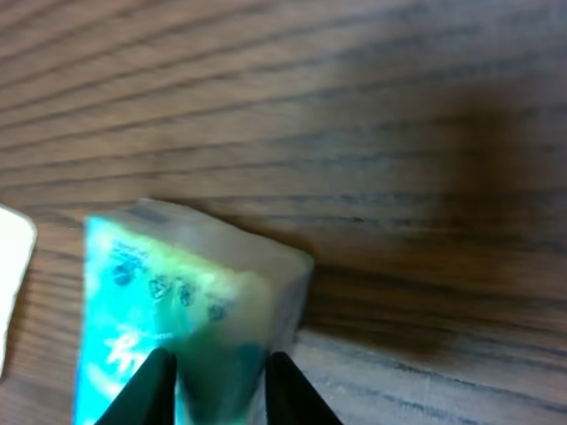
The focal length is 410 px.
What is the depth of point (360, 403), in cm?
10.5
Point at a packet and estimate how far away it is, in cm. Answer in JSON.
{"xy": [197, 284], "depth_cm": 8.5}
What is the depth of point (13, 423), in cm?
17.8
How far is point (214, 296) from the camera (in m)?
0.083
